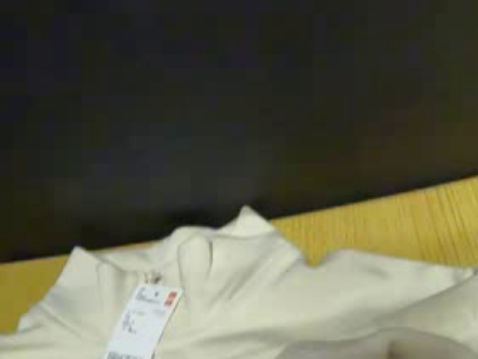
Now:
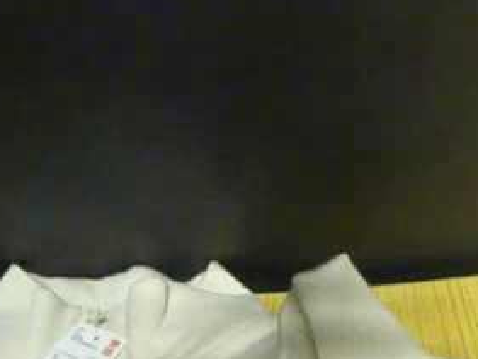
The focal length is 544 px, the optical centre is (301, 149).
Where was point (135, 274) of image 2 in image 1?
[180, 235]
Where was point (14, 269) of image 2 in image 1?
[77, 250]
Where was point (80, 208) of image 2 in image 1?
[136, 181]
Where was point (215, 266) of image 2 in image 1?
[245, 210]
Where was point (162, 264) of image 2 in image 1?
[202, 215]
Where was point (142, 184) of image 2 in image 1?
[181, 155]
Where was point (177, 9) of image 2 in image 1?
[184, 31]
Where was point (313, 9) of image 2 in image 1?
[279, 16]
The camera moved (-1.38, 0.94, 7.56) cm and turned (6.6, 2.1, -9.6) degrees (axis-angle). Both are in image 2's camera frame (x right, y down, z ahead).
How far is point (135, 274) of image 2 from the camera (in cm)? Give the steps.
In image 1: (180, 235)
Lens distortion: too large to triangulate
Estimated depth ≈ 29.8 cm
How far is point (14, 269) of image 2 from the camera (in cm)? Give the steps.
In image 1: (77, 250)
Lens distortion: too large to triangulate
Estimated depth ≈ 30.4 cm
